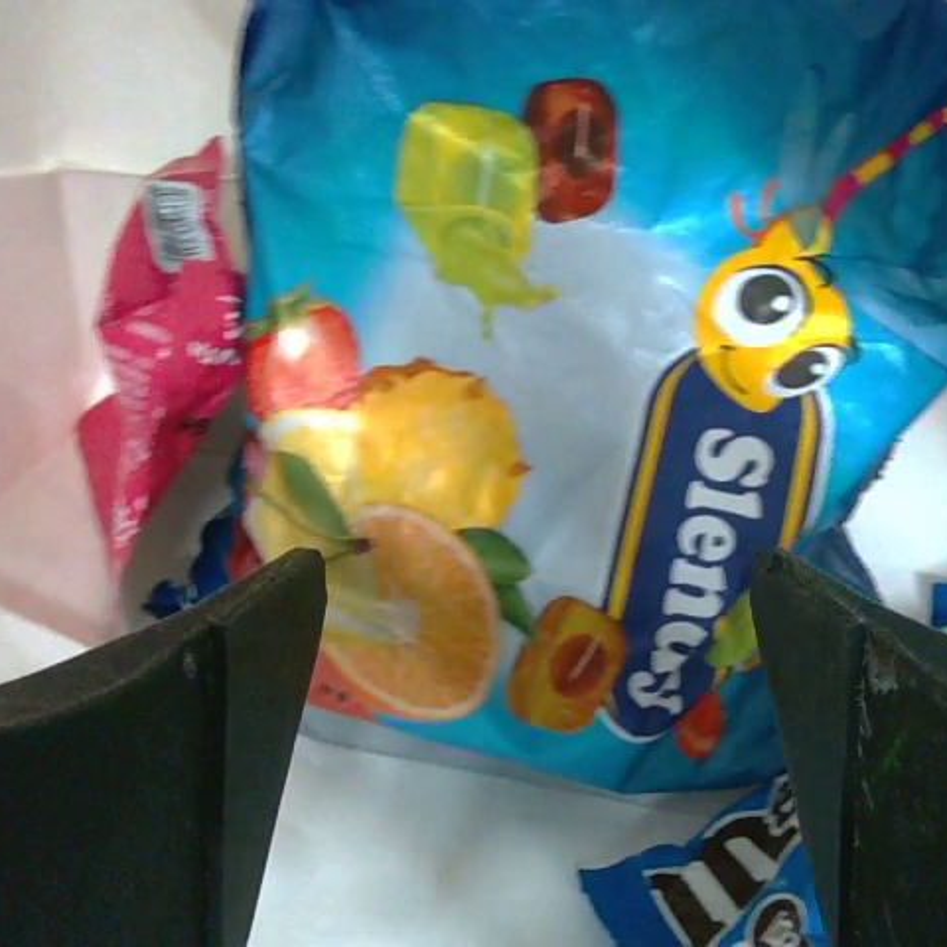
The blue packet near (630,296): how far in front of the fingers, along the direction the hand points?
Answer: 4 centimeters forward.
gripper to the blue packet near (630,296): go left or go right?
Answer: My answer: right.
